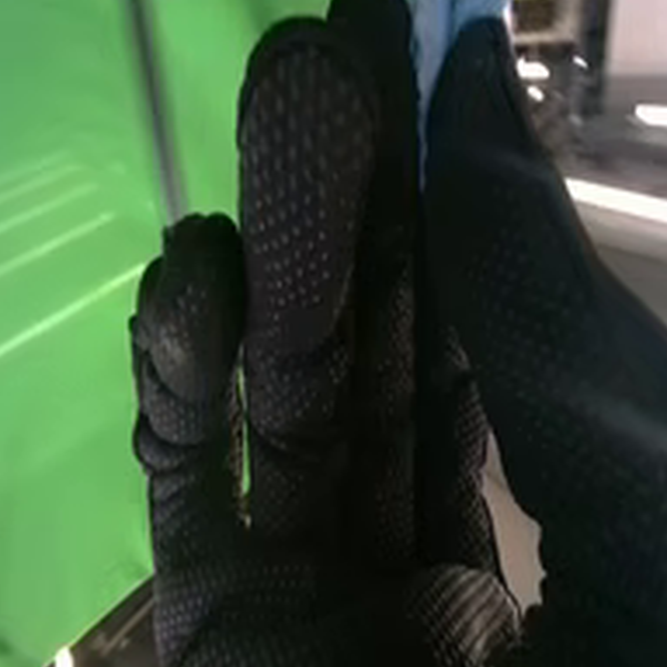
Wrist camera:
**Question:** Which sits in front relative to the camera, the spot at pixel (144,522) or the spot at pixel (71,369)?
**Answer:** the spot at pixel (71,369)

**Question:** The spot at pixel (15,571) from the spot at pixel (33,248), distance?
**Answer:** 52.3 cm

**Question:** Please report the distance between the lens and the spot at pixel (33,248).
**Answer:** 95.2 cm

**Question:** From the camera's viewpoint, is the spot at pixel (15,571) closer in than the spot at pixel (126,501)? Reply YES or NO.
**Answer:** YES

